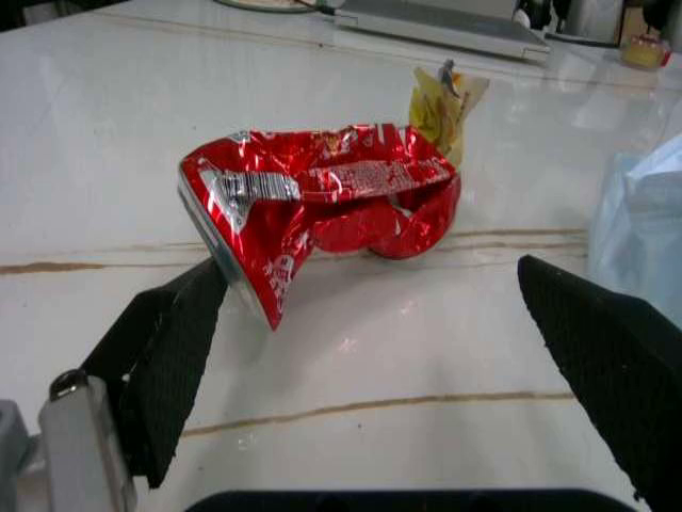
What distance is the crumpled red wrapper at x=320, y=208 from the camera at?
About 0.138 m.
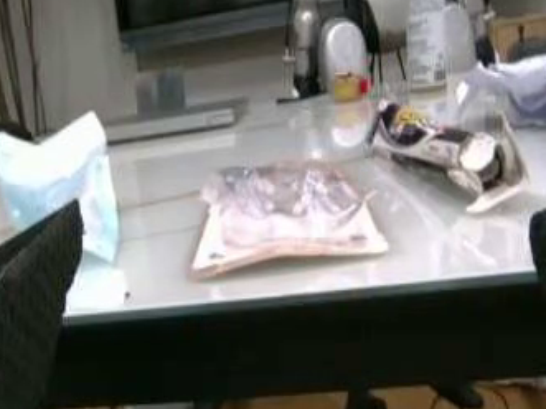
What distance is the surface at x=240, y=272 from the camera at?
About 0.301 m.
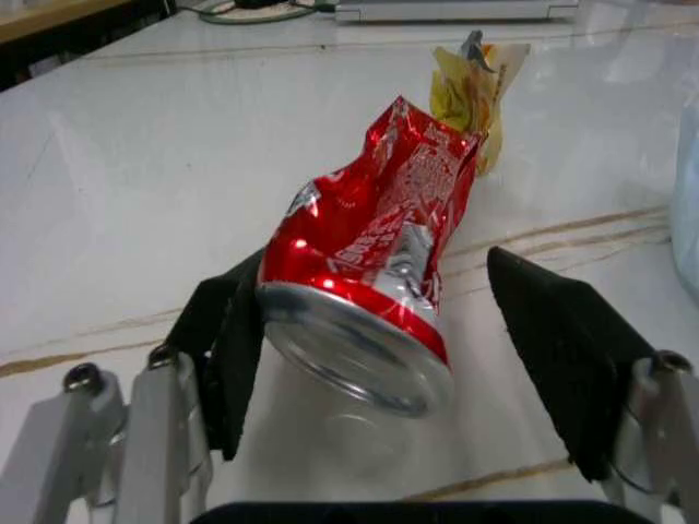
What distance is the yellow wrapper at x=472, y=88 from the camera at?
About 0.186 m.
